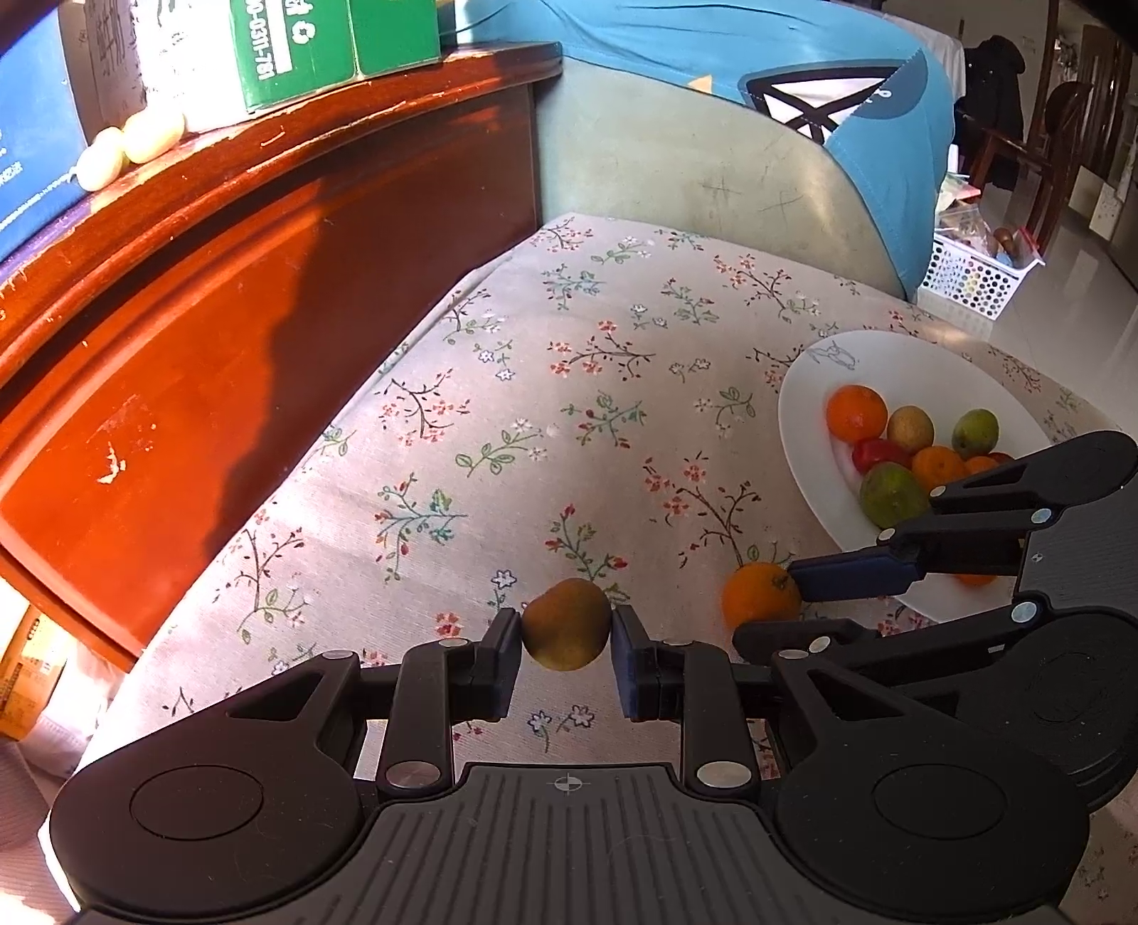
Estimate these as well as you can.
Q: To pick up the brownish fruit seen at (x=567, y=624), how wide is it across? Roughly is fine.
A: 26 millimetres
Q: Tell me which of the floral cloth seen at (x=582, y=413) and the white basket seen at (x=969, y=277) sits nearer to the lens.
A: the floral cloth
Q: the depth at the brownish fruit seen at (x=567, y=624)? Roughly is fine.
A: 141 millimetres
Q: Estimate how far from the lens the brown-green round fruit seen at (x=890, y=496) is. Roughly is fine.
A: 201 millimetres
